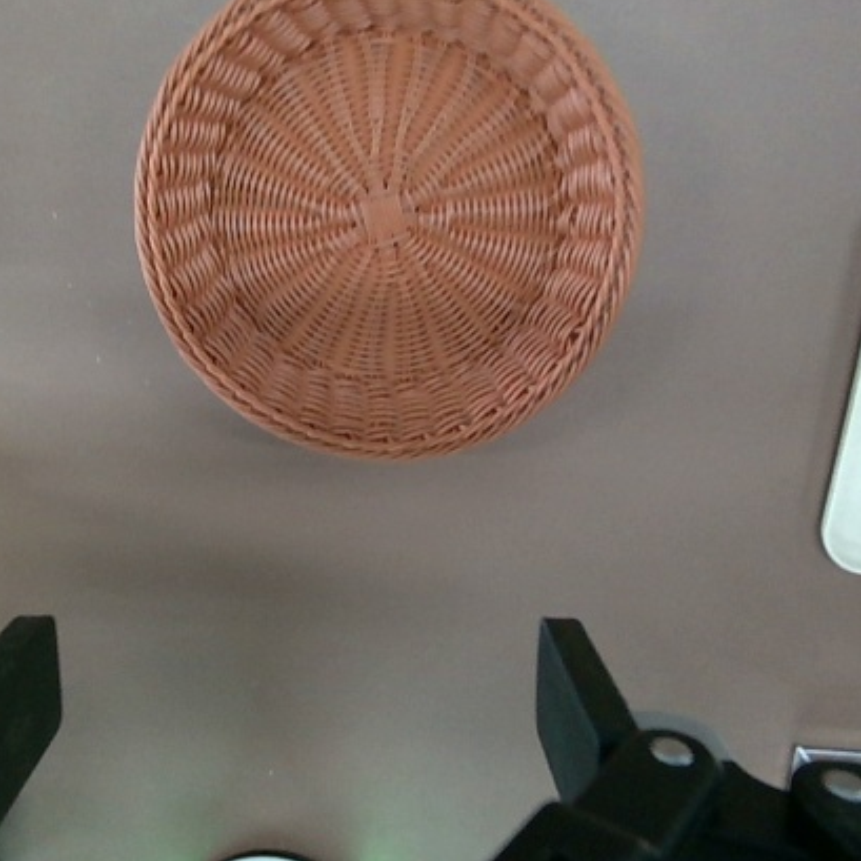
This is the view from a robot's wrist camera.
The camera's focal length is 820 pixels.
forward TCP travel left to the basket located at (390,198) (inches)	14.4
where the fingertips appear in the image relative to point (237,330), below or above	below
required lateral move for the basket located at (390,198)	right
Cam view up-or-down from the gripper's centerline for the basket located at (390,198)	up
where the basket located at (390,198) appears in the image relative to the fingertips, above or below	above
